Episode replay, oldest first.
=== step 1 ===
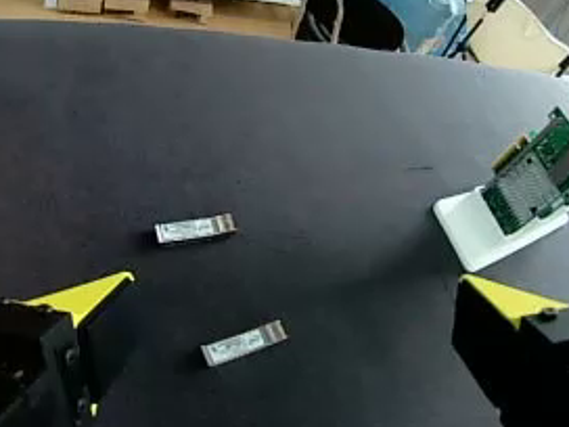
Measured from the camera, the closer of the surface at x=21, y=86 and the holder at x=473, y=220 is the surface at x=21, y=86.
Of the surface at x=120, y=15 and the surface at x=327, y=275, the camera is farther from the surface at x=120, y=15.
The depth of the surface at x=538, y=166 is 13 in.
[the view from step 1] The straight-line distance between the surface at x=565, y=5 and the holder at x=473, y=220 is 130 in.
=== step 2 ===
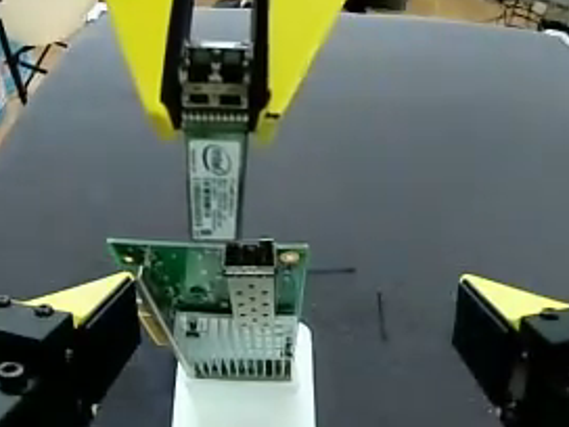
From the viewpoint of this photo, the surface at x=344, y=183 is 14 in away.
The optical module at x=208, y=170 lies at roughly 4 in from the camera.
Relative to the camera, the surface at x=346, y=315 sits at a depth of 11 in.
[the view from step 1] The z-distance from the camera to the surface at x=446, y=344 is 13 in.
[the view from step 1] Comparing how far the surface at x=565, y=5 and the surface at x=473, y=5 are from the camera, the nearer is the surface at x=473, y=5.
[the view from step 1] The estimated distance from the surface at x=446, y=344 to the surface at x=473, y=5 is 65 in.
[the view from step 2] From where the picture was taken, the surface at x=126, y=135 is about 15 in away.
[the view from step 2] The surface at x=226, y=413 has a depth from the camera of 9 in.
